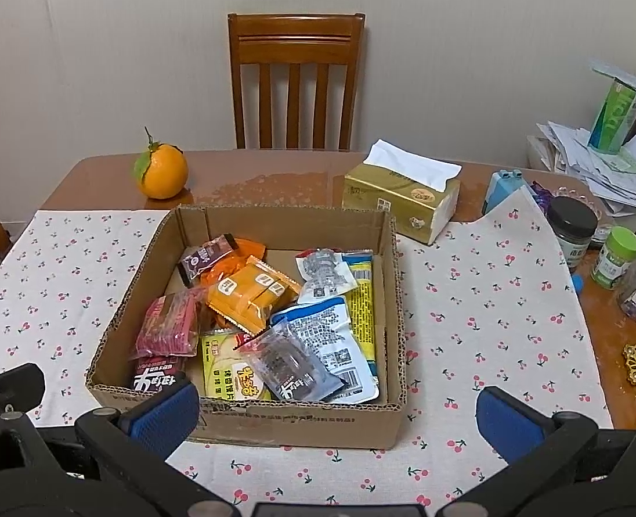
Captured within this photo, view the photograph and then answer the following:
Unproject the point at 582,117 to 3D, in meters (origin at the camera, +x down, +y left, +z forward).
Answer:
(-0.502, -0.900, 1.232)

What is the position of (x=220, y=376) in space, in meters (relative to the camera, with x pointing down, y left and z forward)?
(0.101, 0.086, 0.361)

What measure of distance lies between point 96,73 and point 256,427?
1.389m

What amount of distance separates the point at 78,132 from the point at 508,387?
1592 millimetres

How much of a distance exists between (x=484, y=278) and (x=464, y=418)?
19.8cm

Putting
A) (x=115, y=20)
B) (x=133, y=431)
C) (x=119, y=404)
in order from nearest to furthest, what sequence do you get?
(x=133, y=431) → (x=119, y=404) → (x=115, y=20)

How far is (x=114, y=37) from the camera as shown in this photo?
45.51 inches

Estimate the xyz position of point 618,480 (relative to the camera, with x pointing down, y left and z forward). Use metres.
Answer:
(0.036, -0.050, 0.052)

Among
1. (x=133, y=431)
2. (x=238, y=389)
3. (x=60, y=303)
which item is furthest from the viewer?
(x=60, y=303)

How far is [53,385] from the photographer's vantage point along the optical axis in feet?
1.247

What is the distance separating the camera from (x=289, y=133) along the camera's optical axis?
130.3 centimetres

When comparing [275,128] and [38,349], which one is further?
[275,128]

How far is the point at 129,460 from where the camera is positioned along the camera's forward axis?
0.223 ft

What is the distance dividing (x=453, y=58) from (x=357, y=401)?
1171mm

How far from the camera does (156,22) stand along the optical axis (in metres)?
1.135

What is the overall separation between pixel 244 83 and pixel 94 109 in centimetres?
57.8

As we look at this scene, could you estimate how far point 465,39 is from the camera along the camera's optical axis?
113.1 cm

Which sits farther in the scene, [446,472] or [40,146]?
[40,146]

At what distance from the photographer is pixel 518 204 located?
509 millimetres

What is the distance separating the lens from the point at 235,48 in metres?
1.133

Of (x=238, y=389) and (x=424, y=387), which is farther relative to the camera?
(x=424, y=387)

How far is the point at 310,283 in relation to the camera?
44.3 centimetres

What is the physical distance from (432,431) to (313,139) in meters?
1.088
